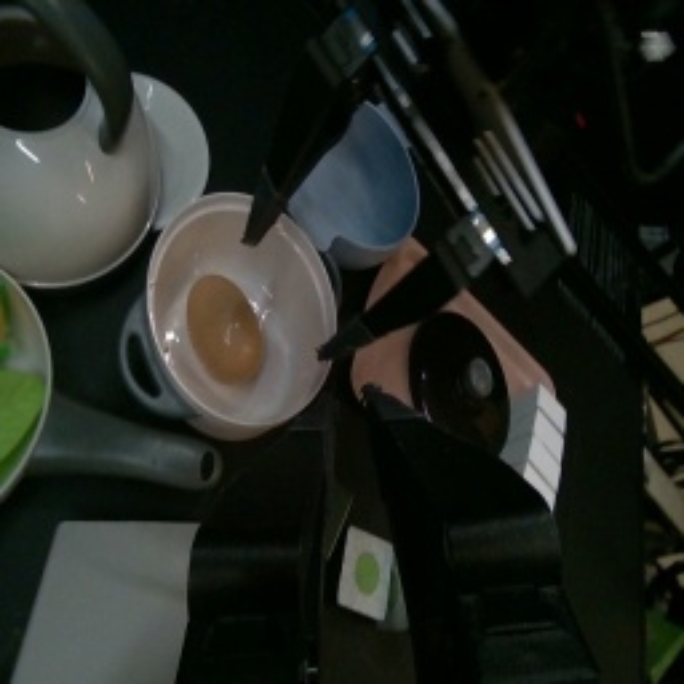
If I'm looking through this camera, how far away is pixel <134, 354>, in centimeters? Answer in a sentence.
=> Along the camera's viewing axis, pixel <134, 354> is 22.4 cm out.
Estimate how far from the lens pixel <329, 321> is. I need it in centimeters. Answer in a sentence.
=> Measured from the camera, pixel <329, 321> is 27.7 cm away.
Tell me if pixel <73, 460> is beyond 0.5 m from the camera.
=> no
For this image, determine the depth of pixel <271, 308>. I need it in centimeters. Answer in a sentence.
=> Looking through the camera, pixel <271, 308> is about 29.3 cm away.
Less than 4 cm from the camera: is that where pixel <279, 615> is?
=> no
